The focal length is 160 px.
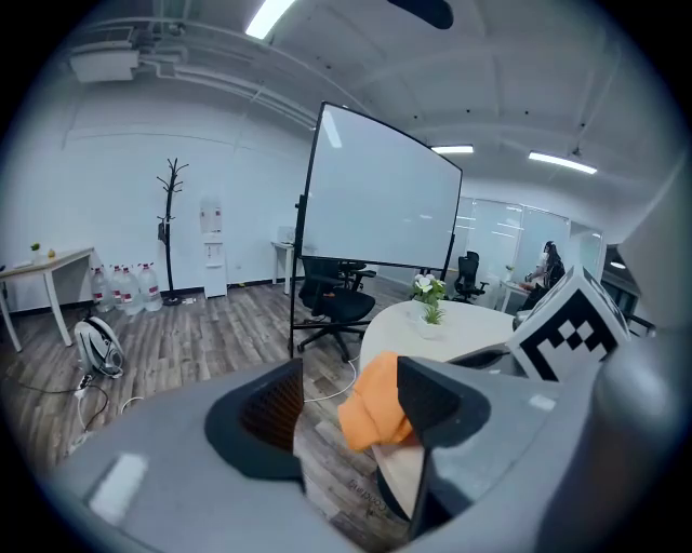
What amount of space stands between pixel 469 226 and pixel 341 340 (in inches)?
143.75

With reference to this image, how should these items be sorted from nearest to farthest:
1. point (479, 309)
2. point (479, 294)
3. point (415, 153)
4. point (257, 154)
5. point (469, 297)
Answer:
point (479, 309)
point (415, 153)
point (257, 154)
point (479, 294)
point (469, 297)

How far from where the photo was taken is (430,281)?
18.57 inches

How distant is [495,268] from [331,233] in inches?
146.43

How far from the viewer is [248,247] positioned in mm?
2185

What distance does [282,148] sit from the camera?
2075 mm

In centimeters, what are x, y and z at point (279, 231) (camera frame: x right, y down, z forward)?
(-107.8, -76.5, 241.6)

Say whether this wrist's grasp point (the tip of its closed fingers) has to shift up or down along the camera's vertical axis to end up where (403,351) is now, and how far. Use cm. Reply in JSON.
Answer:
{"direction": "down", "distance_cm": 10.8}

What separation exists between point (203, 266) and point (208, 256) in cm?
15.9

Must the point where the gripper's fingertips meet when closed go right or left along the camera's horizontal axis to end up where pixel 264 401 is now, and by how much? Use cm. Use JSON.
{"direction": "left", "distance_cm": 4.2}

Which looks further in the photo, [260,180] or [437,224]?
[260,180]

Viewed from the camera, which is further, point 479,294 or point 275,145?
point 479,294

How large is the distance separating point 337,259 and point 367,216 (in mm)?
303

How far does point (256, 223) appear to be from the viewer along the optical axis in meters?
2.170

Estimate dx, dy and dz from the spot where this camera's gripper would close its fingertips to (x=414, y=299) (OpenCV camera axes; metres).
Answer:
(0.200, 0.008, 0.374)

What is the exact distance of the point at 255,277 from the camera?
2401mm

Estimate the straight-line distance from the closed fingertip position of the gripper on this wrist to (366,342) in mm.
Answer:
266

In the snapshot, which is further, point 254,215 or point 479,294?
point 479,294

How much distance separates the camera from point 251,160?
1.827 meters

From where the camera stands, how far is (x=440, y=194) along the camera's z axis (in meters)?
1.043

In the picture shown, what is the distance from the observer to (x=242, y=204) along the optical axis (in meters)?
1.938

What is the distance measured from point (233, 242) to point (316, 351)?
6.196ft

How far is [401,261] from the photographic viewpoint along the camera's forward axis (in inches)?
43.20

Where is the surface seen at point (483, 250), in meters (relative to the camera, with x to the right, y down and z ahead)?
(2.920, -0.645, 2.884)

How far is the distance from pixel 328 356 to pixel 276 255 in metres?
1.952

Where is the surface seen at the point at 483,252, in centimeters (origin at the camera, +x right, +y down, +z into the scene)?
(291.8, -59.8, 288.7)

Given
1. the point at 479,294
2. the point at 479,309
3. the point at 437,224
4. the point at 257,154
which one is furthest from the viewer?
the point at 479,294
